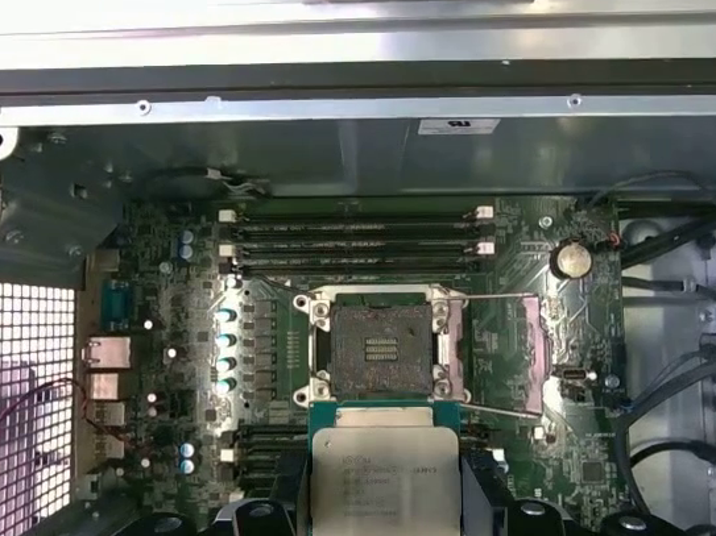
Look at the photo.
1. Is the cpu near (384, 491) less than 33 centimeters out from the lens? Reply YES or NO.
YES.
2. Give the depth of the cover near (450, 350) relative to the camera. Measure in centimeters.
It's about 30.0 centimeters away.
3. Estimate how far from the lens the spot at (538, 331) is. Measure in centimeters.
That's 30.9 centimeters.
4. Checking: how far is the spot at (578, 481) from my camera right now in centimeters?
That's 30.1 centimeters.
